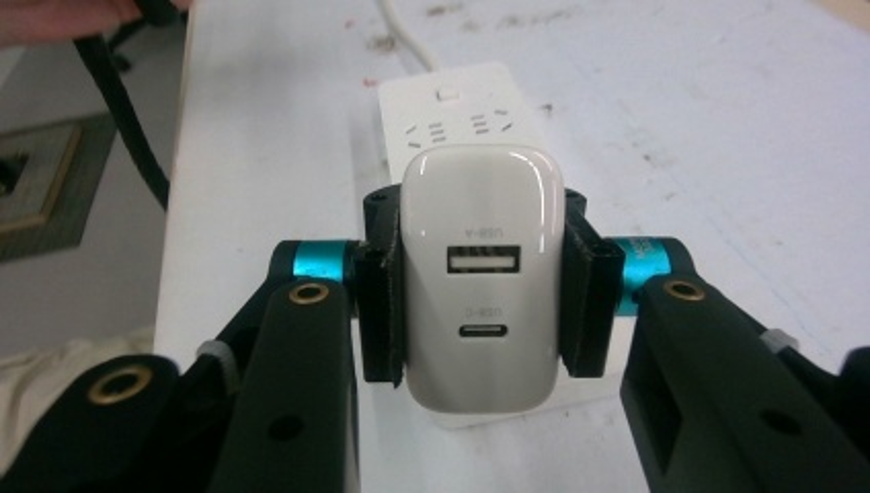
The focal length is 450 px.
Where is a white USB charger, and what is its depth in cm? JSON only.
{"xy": [483, 278], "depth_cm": 9.5}
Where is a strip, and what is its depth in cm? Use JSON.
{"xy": [458, 107], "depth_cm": 27.0}
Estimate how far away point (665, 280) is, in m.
0.078
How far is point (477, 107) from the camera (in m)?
0.268
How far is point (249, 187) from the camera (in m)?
0.289
